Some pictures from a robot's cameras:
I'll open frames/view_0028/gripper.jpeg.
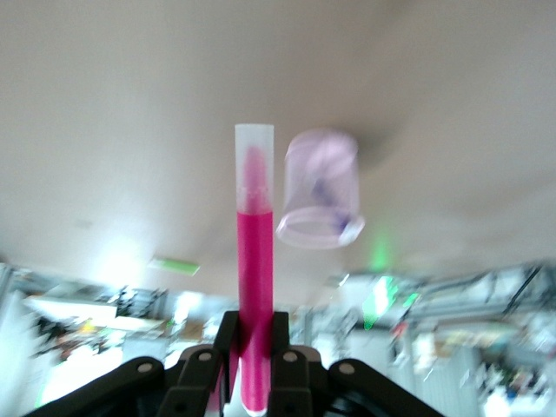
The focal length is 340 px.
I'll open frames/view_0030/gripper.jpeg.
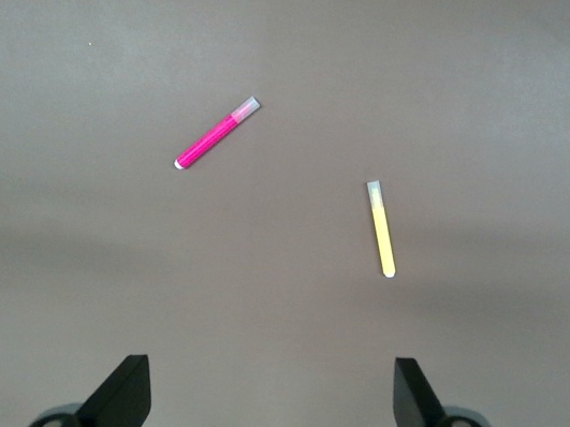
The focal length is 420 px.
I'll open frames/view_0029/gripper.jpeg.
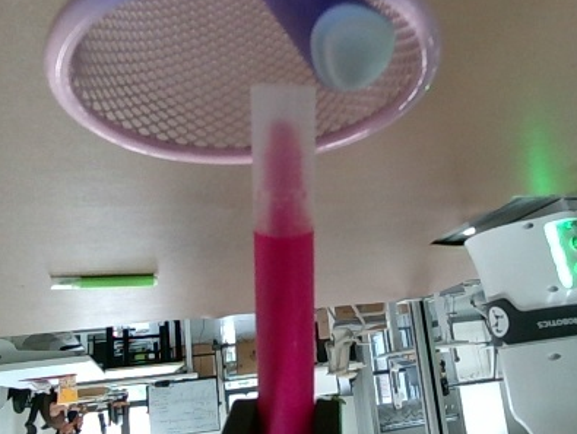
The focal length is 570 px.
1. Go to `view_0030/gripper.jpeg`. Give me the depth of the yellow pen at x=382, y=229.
54.7 cm from the camera.
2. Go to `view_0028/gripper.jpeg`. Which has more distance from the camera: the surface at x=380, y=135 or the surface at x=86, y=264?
The surface at x=86, y=264 is the farther one.
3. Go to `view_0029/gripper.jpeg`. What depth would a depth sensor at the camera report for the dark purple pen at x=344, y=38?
11.0 cm, roughly.
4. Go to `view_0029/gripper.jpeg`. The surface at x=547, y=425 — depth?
Roughly 60.6 cm from the viewpoint.
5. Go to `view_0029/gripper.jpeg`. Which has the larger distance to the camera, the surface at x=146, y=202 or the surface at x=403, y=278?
That's the surface at x=403, y=278.
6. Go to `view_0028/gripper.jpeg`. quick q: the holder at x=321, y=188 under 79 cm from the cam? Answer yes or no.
yes
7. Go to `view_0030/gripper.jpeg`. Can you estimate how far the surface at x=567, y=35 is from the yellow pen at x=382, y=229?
Roughly 32.7 cm in a straight line.
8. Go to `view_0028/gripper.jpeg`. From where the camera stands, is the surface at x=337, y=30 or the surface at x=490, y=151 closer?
Going with the surface at x=337, y=30.
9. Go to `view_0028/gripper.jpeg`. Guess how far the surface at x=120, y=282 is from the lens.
Approximately 126.9 cm.
